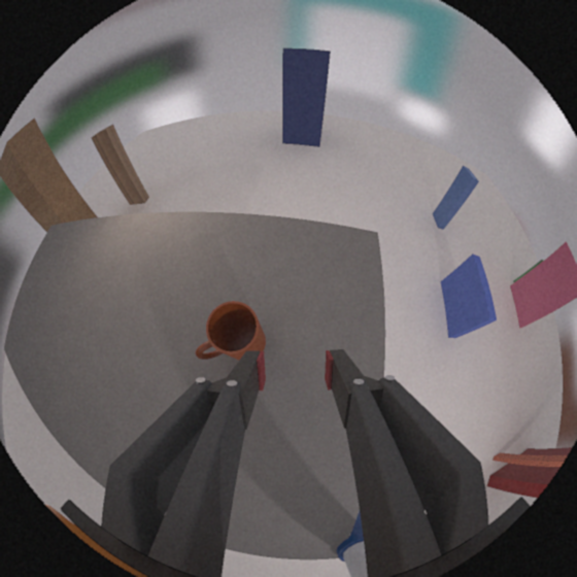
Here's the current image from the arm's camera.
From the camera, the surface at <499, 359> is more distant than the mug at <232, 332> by 67.5 centimeters.
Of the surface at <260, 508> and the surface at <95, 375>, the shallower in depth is the surface at <260, 508>.
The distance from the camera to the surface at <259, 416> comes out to 27.3 centimeters.
